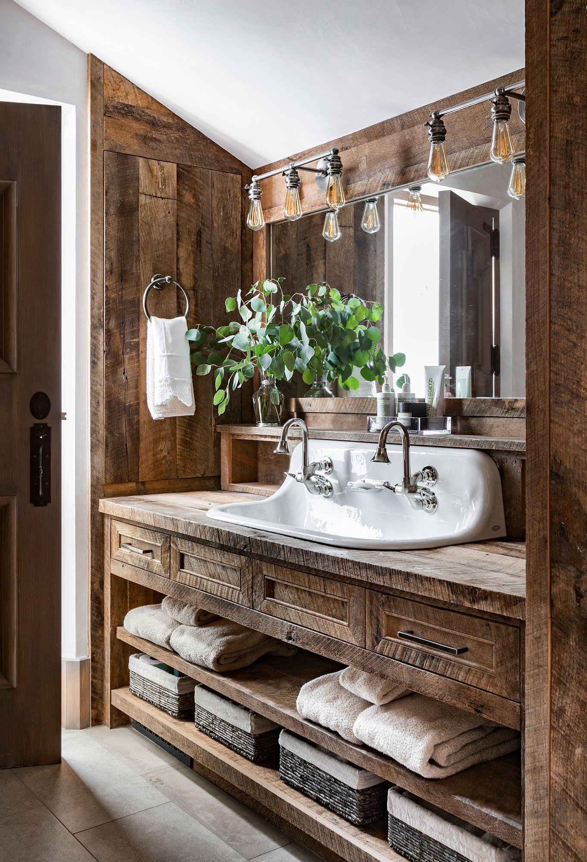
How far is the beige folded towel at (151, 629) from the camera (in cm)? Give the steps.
Opposite edges: (128, 611), (173, 630)
True size ≈ 14.5 cm
Size in the image = √((173 - 128)² + (630 - 611)²) = 49 px
Focal length ≈ 780 px
Distance from the camera = focal length · true size / size in the image = 780 · 14.5 / 49 = 230.8 cm
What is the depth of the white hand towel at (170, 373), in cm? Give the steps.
Opposite edges: (162, 318), (172, 416)
True size ≈ 31.7 cm
Size in the image = √((172 - 162)² + (416 - 318)²) = 99 px
Distance from the camera = focal length · true size / size in the image = 780 · 31.7 / 99 = 249.8 cm
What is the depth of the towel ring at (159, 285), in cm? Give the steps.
Opposite edges: (142, 298), (189, 298)
True size ≈ 15.4 cm
Size in the image = 189 - 142 = 47 px
Distance from the camera = focal length · true size / size in the image = 780 · 15.4 / 47 = 255.6 cm
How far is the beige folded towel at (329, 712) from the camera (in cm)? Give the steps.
Opposite edges: (296, 707), (362, 742)
True size ≈ 15.6 cm
Size in the image = √((362 - 296)² + (742 - 707)²) = 75 px
Distance from the camera = focal length · true size / size in the image = 780 · 15.6 / 75 = 162.2 cm
